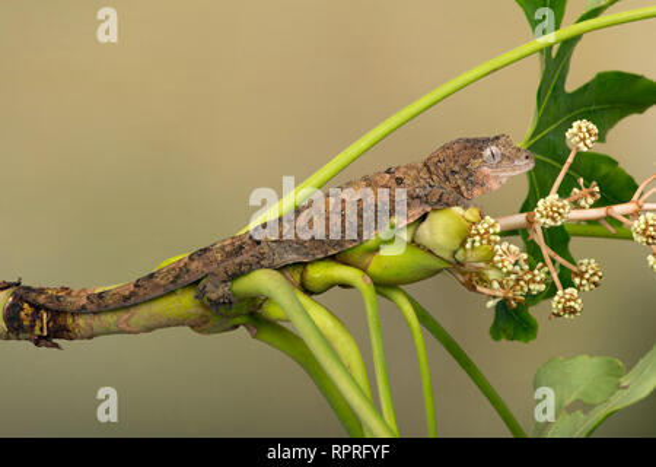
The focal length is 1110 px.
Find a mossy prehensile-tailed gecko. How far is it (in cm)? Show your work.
Location: (273, 253)
Opposite edges: (15, 301), (526, 152)
Span in pixels = √((526 − 15)² + (301 − 152)²) = 532 px
Real span ≈ 14.0 cm
Depth = focal length × real span ÷ span in pixels = 1110 × 14.0 ÷ 532 = 29.2 cm
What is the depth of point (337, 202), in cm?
29.0
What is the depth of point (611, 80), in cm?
32.7
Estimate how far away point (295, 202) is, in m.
0.298
